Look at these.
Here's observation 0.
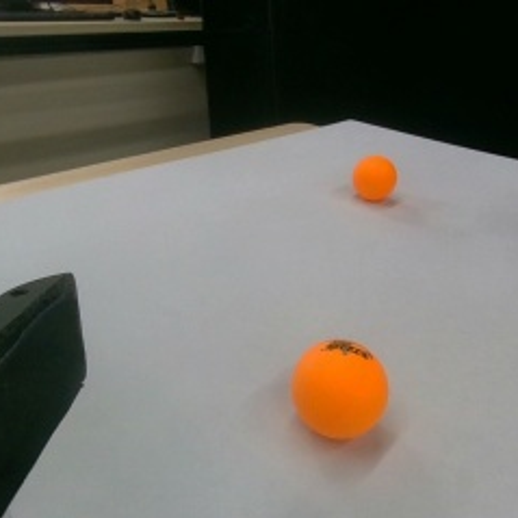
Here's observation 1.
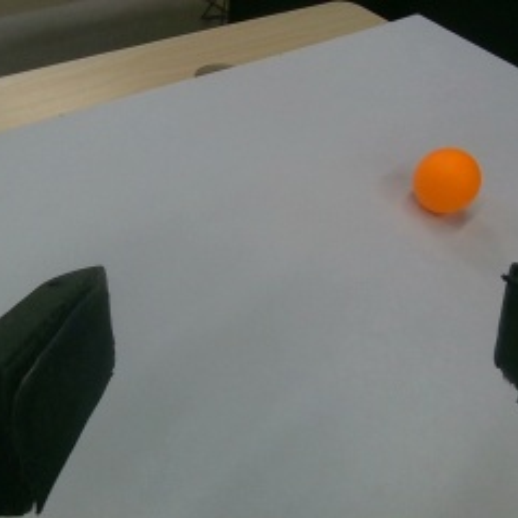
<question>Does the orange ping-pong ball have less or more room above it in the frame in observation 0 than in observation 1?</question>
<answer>More</answer>
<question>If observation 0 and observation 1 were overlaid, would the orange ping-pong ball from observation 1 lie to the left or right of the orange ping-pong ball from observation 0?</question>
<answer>Right</answer>
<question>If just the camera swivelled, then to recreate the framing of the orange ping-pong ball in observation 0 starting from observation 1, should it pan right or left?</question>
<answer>Right</answer>
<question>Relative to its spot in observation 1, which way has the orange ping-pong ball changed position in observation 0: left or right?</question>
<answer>Left</answer>
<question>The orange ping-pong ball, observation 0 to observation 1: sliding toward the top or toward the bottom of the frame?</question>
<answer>Toward the top</answer>
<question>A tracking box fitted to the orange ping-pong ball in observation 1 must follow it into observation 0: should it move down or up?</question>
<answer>Down</answer>
